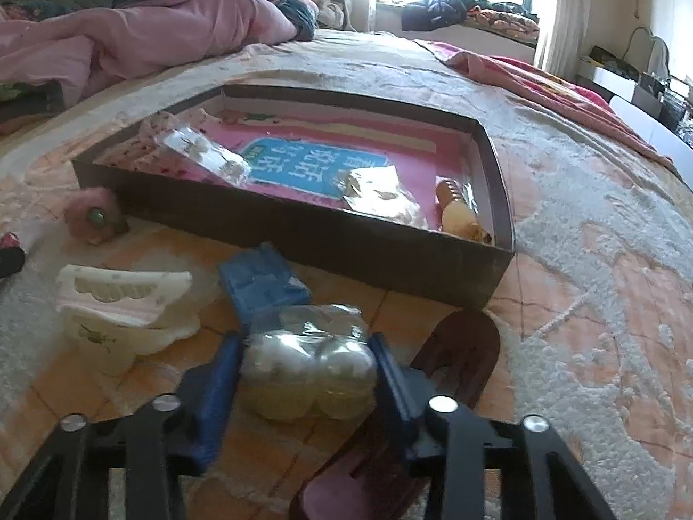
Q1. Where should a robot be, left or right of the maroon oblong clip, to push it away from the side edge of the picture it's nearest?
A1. right

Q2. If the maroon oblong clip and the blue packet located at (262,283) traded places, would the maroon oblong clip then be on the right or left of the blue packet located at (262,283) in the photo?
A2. left

